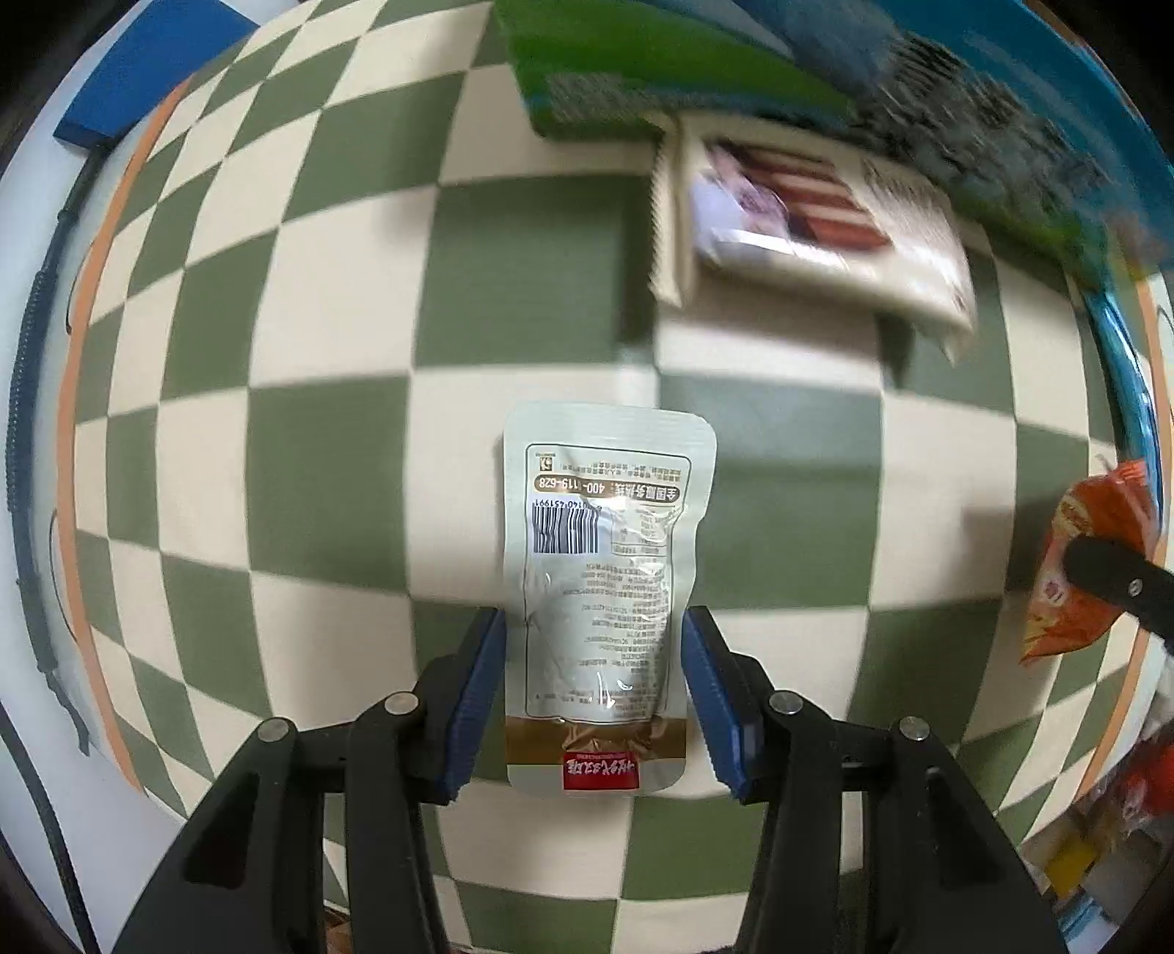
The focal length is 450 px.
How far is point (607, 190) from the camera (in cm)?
12.8
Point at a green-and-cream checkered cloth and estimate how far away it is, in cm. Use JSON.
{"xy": [331, 470], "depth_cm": 13.9}
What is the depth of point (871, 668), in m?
0.132
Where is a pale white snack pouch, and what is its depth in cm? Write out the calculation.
Pixel: (602, 586)
Edges: (507, 598), (687, 598)
Apparent size = 687 - 507 = 180 px
Real size ≈ 5.0 cm
Distance from the camera = focal length × real size / apparent size = 450 × 5.0 / 180 = 12.5 cm
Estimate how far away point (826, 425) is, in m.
0.129
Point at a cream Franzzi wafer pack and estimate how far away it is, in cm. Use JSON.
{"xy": [814, 228], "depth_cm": 9.9}
